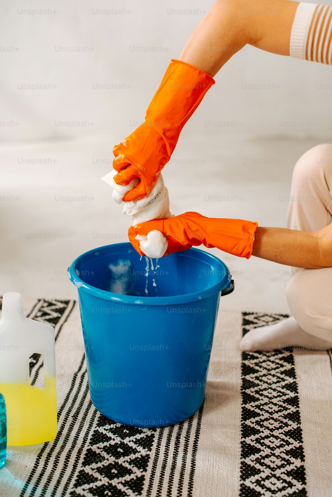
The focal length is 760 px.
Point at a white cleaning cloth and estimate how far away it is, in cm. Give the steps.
Location: (145, 211)
Endpoints: (113, 170), (165, 251)
Apparent span = sqrt((165 - 113)^2 + (251 - 170)^2) = 96 px
Physical span: about 17.6 cm
Depth = focal length * physical span / apparent span = 760 * 17.6 / 96 = 139.3 cm
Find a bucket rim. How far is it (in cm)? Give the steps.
Location: (145, 299)
Endpoints: (69, 278), (229, 284)
Apparent span = sqrt((229 - 69)^2 + (284 - 278)^2) = 160 px
Physical span: about 28.1 cm
Depth = focal length * physical span / apparent span = 760 * 28.1 / 160 = 133.5 cm
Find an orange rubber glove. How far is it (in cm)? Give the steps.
Location: (159, 128)
Endpoints: (124, 200), (194, 67)
Apparent span = sqrt((194 - 124)^2 + (200 - 67)^2) = 150 px
Physical span: about 26.7 cm
Depth = focal length * physical span / apparent span = 760 * 26.7 / 150 = 135.3 cm
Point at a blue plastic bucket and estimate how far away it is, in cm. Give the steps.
Location: (149, 332)
Endpoints: (144, 426), (153, 260)
Apparent span = sqrt((153 - 144)^2 + (426 - 260)^2) = 166 px
Physical span: about 30.8 cm
Depth = focal length * physical span / apparent span = 760 * 30.8 / 166 = 141.0 cm
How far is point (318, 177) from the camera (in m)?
1.57
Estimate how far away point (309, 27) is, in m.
1.35
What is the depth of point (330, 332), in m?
1.49
